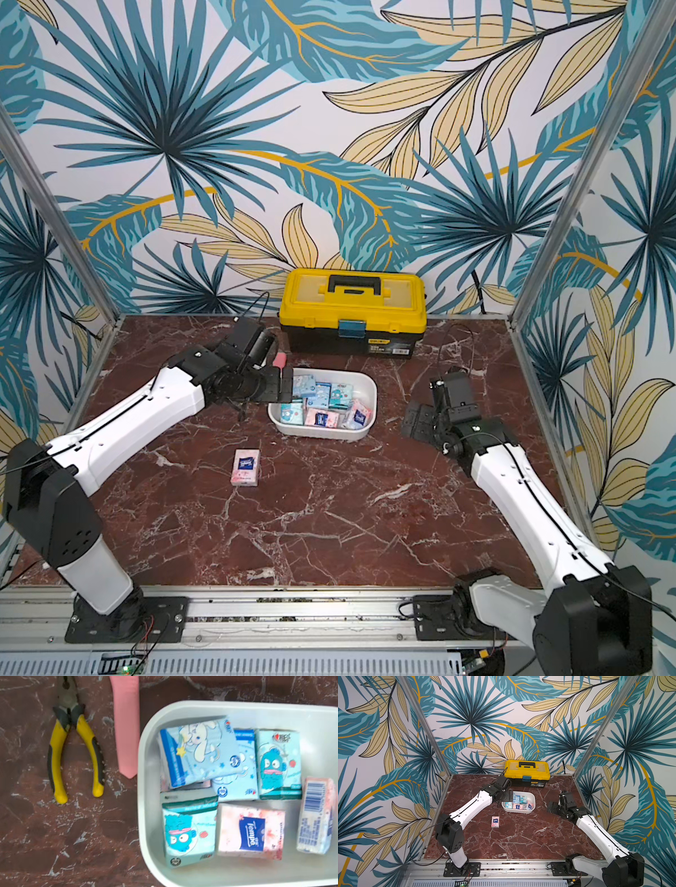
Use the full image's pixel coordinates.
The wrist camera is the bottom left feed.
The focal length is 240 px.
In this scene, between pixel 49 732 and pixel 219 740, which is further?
pixel 49 732

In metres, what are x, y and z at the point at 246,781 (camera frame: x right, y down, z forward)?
(0.084, 0.000, 0.262)

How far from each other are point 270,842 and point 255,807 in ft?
0.138

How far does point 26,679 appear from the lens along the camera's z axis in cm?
27.0

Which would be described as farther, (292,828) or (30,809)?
(292,828)

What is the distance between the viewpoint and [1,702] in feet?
0.860

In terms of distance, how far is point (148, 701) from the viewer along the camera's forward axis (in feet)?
0.950

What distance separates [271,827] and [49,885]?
0.244 meters

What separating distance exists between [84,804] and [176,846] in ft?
0.361

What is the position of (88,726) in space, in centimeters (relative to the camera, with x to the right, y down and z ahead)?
(-8.8, -5.6, 26.4)

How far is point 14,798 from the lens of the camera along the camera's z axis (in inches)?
9.86

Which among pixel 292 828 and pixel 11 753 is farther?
pixel 292 828

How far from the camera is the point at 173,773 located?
223 mm

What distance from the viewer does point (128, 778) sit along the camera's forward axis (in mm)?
272

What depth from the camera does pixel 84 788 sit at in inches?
10.36

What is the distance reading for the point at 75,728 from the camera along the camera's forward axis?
0.271 meters

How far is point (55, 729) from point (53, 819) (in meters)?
0.089
